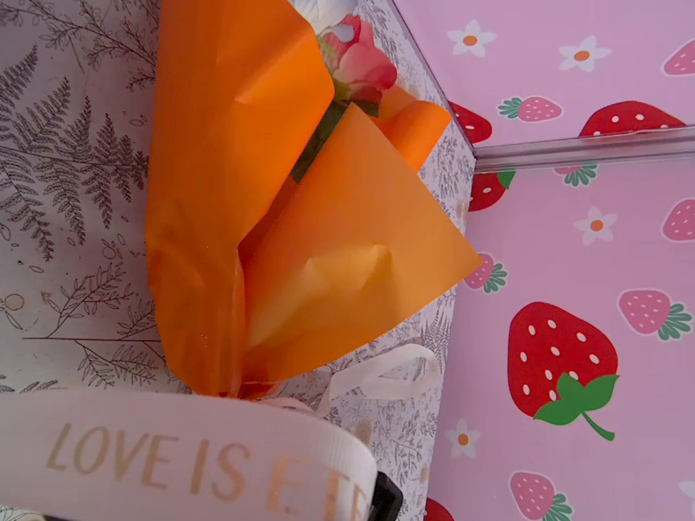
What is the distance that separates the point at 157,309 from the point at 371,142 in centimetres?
16.1

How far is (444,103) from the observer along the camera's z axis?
71.6 centimetres

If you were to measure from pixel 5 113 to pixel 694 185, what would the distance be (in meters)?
0.84

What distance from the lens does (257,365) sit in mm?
287

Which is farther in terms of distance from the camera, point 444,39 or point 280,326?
point 444,39

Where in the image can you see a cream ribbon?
[155, 459]

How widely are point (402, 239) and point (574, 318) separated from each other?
0.59m

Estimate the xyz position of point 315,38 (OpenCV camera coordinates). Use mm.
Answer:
(-17, -108, 252)

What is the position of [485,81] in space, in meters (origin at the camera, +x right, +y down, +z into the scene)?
(0.207, -0.248, 0.710)

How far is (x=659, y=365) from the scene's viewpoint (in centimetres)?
65.6

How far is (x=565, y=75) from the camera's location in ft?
2.19

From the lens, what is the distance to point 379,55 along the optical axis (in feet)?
1.17

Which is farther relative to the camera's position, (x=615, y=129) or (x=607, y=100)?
(x=615, y=129)

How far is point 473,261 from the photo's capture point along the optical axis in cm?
25.2

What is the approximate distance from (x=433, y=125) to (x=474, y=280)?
1.889 feet

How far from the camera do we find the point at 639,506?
0.61 metres

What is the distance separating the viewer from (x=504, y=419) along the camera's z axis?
744 millimetres

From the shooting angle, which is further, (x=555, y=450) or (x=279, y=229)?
(x=555, y=450)
